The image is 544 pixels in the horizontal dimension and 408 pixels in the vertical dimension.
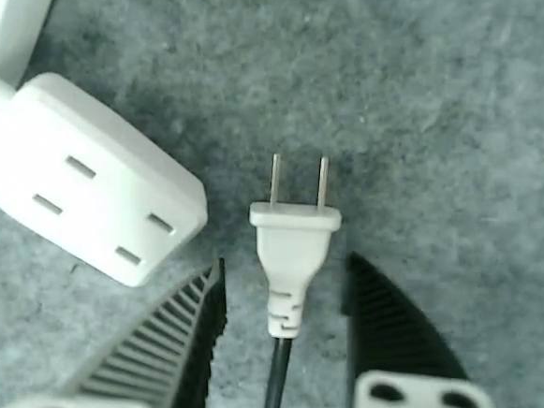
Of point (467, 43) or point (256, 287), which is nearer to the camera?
point (467, 43)

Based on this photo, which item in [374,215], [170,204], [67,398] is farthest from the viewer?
[374,215]

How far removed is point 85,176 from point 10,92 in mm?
24

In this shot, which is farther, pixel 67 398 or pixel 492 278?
pixel 492 278

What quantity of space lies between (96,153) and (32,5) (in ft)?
0.126

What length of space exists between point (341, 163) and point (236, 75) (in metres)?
0.036

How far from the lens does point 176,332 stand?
0.305 ft

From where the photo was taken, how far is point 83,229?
97mm

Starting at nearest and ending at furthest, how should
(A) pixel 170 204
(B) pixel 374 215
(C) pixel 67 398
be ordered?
(C) pixel 67 398 → (A) pixel 170 204 → (B) pixel 374 215

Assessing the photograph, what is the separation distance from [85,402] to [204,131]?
6.7cm

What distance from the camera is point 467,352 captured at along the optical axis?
0.137 meters

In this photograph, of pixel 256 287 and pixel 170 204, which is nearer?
pixel 170 204

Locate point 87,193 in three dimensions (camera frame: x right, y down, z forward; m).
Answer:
(-0.041, -0.002, 0.094)

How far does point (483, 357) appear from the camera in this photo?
0.452ft

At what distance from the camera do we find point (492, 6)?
0.103 m

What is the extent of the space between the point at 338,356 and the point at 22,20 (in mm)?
126

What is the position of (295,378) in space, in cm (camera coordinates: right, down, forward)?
(0.8, 5.7, 13.8)

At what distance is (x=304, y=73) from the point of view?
0.352 ft

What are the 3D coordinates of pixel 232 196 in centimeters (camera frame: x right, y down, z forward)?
(-1.1, -0.2, 11.7)

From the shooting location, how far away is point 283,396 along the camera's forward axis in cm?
14.1

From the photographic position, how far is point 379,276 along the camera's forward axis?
0.367 ft

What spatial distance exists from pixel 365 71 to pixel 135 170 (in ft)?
0.202

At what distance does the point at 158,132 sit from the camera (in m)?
0.111
